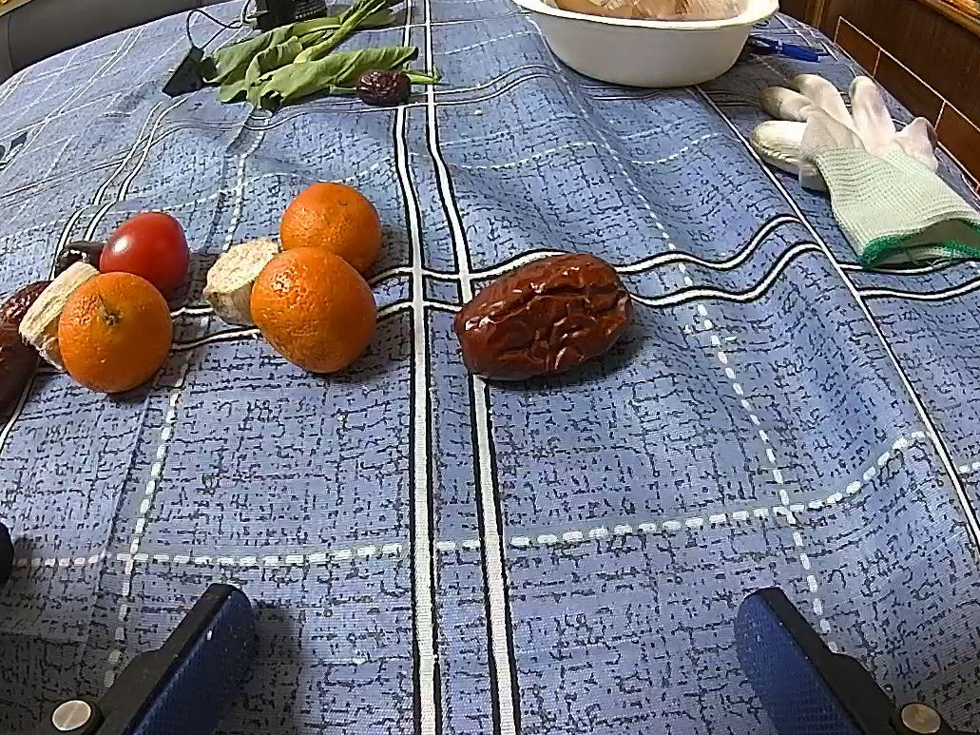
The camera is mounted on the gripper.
<question>Sweeping sideways from the photo's centre, which direction gets you to the edge without ever passing the tomato at (150,245), right or left?</question>
<answer>right</answer>
<question>After trading the spots of the tomato at (150,245) and the wrinkled date at (551,314), which way would the tomato at (150,245) have moved in the picture, left or right?</question>
<answer>right</answer>
